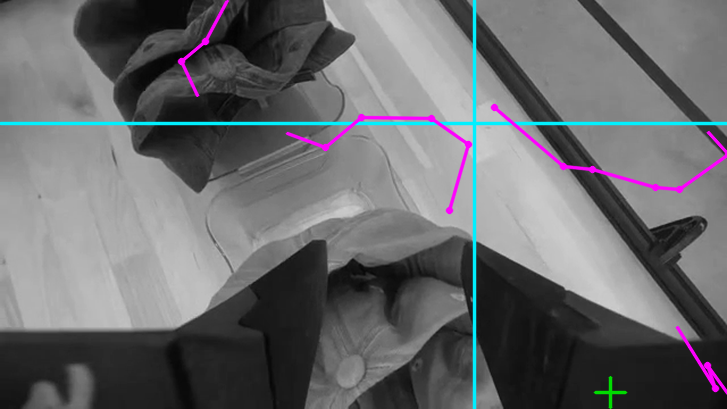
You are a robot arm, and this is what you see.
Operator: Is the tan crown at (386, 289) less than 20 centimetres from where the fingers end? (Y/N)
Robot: Y
